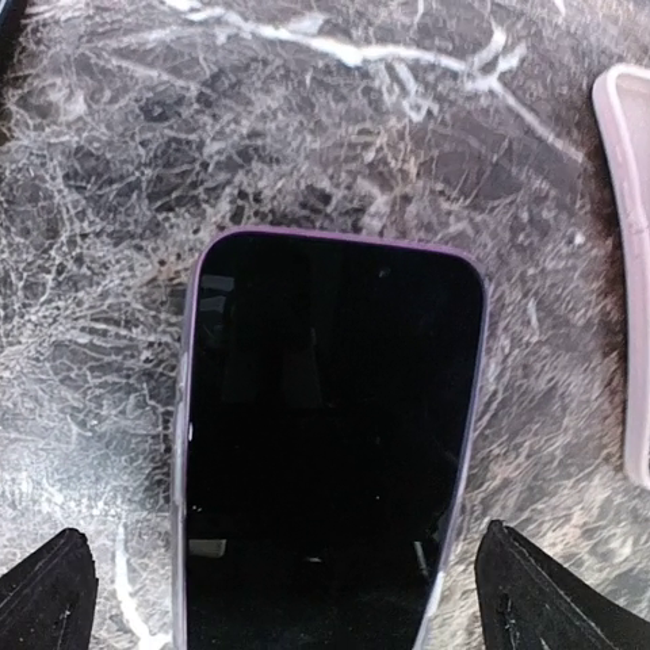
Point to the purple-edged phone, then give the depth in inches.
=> x=327, y=447, 4 inches
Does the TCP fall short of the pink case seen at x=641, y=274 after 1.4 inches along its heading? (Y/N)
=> Y
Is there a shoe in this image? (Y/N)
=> N
